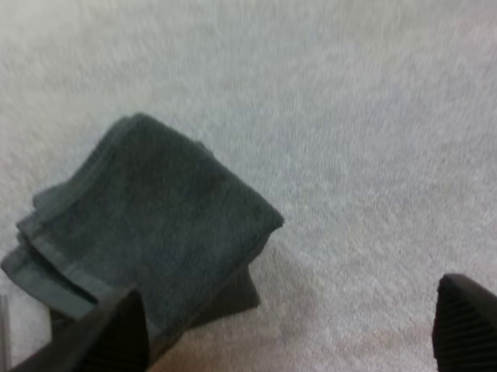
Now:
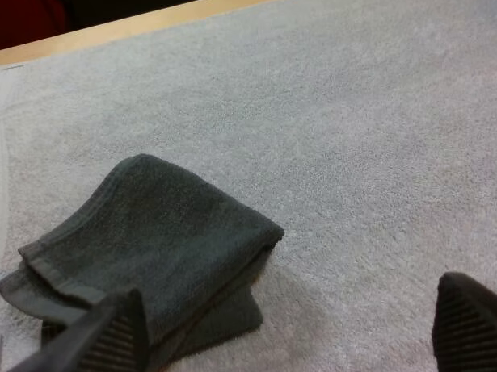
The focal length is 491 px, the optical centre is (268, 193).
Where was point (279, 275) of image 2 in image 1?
[274, 251]
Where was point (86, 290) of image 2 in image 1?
[96, 283]
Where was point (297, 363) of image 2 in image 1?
[289, 341]
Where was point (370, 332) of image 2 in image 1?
[355, 317]
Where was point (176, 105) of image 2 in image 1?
[164, 23]
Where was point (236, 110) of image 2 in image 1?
[232, 39]
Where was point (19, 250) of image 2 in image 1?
[17, 223]
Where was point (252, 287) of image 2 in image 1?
[249, 264]
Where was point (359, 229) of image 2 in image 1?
[354, 207]
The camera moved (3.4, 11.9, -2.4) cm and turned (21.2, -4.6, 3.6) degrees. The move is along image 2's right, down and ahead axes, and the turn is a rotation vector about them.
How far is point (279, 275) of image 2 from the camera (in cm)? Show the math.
Match in image 1: (274, 251)
Lens distortion: small
Without the rotation = (274, 251) rotated by (-21.2, 4.6, -3.6) degrees = (328, 452)
Shift in y = 452 − 275 = 177 px
Pixels from centre = 452 − 193 = 259 px
Depth = (focal length × move down − pixels from centre × move ahead) ÷ shift = (491 × 11.9 − 259 × (-2.4)) ÷ 177 = (5842.9 − (-621.6)) ÷ 177 = 6464.5 ÷ 177 = 36.5 cm
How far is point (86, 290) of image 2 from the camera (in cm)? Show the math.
Match in image 1: (96, 283)
Lens distortion: small
Without the rotation = (96, 283) rotated by (-21.2, 4.6, -3.6) degrees = (129, 501)
Shift in y = 501 − 290 = 211 px
Pixels from centre = 501 − 193 = 308 px
Depth = (focal length × move down − pixels from centre × move ahead) ÷ shift = (491 × 11.9 − 308 × (-2.4)) ÷ 211 = (5842.9 − (-739.2)) ÷ 211 = 6582.1 ÷ 211 = 31.2 cm
